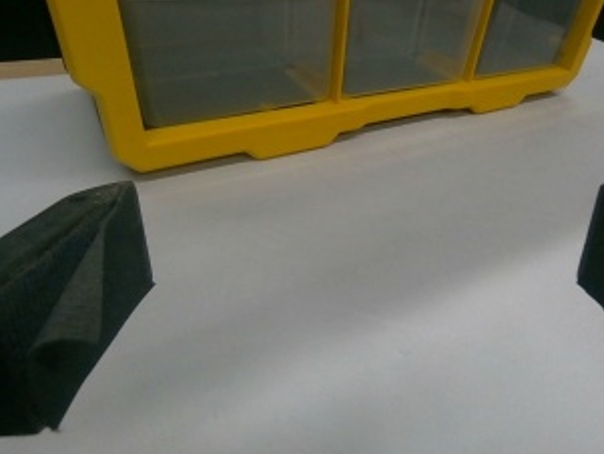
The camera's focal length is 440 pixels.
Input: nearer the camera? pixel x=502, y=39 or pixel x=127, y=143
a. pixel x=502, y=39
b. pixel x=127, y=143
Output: b. pixel x=127, y=143
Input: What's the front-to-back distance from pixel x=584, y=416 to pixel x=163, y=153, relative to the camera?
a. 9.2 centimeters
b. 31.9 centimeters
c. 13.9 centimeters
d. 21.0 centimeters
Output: a. 9.2 centimeters
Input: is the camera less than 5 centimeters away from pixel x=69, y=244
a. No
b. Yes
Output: a. No
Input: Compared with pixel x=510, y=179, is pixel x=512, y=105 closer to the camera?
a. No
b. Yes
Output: a. No
